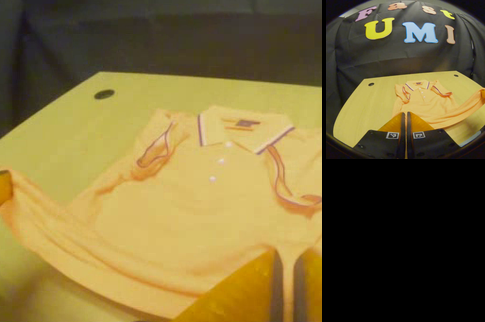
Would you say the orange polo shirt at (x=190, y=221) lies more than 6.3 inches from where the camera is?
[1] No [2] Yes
2
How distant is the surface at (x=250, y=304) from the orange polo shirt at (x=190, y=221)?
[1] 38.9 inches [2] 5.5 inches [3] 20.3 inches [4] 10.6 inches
4
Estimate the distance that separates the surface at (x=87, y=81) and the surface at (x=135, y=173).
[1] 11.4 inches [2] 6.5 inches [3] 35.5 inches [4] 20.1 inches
4
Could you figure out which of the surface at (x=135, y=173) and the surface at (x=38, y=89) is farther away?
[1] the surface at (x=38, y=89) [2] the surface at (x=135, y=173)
1
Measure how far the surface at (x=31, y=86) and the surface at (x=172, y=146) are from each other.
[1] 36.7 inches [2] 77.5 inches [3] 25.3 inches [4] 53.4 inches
3
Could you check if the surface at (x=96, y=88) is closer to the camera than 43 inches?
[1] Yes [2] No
1
